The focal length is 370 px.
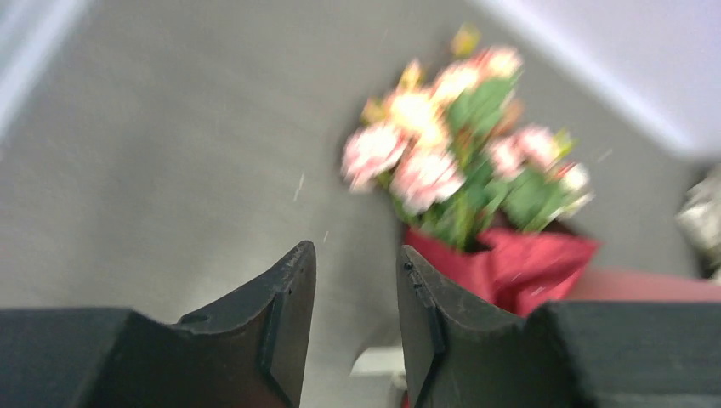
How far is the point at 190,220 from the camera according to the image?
1.161ft

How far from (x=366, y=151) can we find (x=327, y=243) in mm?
110

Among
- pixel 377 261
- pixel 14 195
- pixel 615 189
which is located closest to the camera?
pixel 14 195

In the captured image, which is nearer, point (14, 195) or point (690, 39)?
point (14, 195)

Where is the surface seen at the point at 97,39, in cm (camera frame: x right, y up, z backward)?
(-24.5, 15.5, -33.8)

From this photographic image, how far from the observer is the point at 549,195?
1.568ft

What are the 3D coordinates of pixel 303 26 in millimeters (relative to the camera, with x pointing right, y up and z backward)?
(-65, 208, -422)

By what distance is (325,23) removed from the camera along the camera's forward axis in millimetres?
434

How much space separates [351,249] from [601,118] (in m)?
0.517

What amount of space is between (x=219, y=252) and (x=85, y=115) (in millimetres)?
171

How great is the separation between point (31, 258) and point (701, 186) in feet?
3.351

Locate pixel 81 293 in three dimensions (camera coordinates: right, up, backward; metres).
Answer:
(-0.241, -0.075, -0.313)

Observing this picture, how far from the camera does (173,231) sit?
13.67 inches

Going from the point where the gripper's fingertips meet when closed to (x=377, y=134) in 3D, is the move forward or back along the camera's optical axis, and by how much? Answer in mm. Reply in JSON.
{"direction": "forward", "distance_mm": 234}

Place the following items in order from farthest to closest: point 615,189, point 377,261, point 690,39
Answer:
point 615,189 → point 690,39 → point 377,261

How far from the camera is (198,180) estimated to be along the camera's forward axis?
0.361m

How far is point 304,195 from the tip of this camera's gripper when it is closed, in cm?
26.2

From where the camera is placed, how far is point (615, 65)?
1.966 feet

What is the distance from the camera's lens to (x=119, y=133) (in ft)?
1.107

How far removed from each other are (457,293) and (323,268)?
323 millimetres

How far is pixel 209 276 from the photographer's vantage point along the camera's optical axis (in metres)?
0.356

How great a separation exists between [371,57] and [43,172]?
0.355 meters

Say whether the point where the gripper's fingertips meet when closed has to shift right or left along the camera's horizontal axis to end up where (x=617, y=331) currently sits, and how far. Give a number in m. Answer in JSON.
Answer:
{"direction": "right", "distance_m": 0.025}

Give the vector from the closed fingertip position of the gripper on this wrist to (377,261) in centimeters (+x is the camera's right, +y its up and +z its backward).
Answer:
(2.3, -4.6, -28.1)

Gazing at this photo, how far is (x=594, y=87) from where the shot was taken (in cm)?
63.0

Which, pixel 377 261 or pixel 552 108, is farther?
pixel 552 108

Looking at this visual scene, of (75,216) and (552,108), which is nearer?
(75,216)
